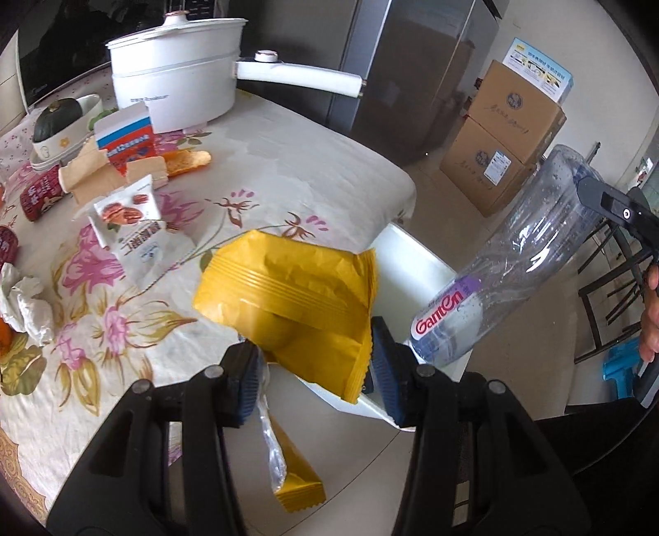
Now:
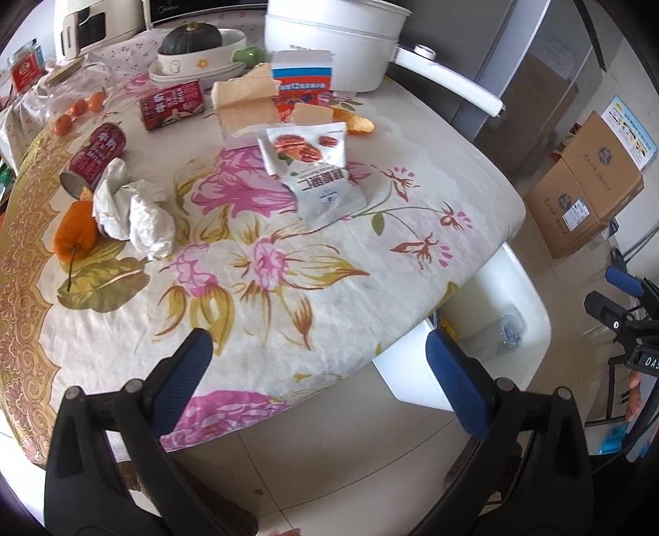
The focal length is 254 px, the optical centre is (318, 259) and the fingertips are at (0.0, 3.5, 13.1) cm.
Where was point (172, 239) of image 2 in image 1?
[50, 324]
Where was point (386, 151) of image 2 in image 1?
[225, 177]
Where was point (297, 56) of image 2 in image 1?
[116, 118]
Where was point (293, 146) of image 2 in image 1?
[115, 213]
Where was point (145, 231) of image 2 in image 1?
[30, 324]
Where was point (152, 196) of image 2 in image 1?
[31, 291]
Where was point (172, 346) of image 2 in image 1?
[69, 413]
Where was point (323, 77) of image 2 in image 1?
[144, 129]
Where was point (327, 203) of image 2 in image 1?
[150, 260]
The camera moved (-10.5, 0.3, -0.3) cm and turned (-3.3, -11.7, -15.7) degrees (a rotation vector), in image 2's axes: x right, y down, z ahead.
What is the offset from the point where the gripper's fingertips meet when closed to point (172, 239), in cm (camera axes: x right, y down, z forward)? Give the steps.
Same point in image 1: (50, 324)
Lens distortion: too large to triangulate
Estimated depth ≈ 17.6 cm
Right of the camera ≈ -11.6 cm
Down from the camera ≈ -1.6 cm
Offset = (right, down, depth) - fingertips = (-11.6, -1.6, 17.6) - (0.0, 3.5, 13.1) = (-11.6, -5.1, 4.5) cm
Would closing now pinch that exact spot? no
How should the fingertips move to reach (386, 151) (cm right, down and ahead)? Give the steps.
Same point in image 1: (225, 177)
Lens distortion: too large to triangulate
Estimated depth ≈ 28.6 cm
Right of the camera ≈ 8.5 cm
Down from the camera ≈ -13.5 cm
Offset = (right, down, depth) - fingertips = (8.5, -13.5, 28.6) - (0.0, 3.5, 13.1) = (8.5, -17.0, 15.5) cm
Would closing now pinch that exact spot? no
